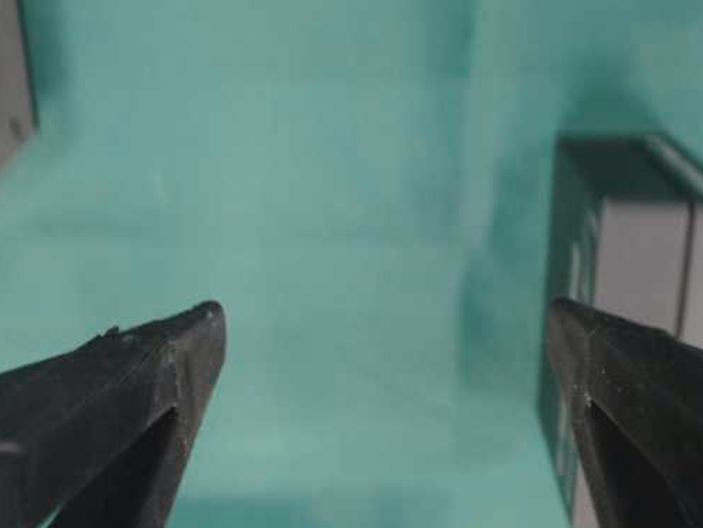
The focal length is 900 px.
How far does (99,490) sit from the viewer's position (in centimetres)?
13.4

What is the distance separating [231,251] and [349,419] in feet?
0.346

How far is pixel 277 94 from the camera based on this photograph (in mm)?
384

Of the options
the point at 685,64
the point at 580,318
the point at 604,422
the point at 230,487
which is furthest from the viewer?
the point at 230,487

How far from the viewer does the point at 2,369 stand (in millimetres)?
437

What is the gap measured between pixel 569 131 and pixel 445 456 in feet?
0.577

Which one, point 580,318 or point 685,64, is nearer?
point 580,318

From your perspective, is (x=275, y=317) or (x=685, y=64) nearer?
(x=685, y=64)

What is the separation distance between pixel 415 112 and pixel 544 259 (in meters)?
0.092

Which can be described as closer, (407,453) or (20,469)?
(20,469)

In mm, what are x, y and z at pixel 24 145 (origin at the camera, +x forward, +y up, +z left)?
(383, 50, 138)

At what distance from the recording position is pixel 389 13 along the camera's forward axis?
371mm

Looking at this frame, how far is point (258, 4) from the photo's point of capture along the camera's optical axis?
369 mm

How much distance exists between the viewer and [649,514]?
0.422 ft

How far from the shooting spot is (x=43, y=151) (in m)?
0.393

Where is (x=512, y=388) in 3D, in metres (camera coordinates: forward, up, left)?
(0.443, -0.061, -0.079)

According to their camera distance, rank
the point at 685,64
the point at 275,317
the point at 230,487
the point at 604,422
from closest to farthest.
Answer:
the point at 604,422, the point at 685,64, the point at 275,317, the point at 230,487

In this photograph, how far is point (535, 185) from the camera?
0.401 m

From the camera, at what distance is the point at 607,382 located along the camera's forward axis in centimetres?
12.0

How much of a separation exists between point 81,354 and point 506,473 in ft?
1.209

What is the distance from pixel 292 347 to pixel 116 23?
6.51 inches

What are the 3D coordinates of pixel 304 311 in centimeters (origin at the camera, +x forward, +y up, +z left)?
(42.6, -2.2, 2.2)

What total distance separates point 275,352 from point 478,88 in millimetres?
156
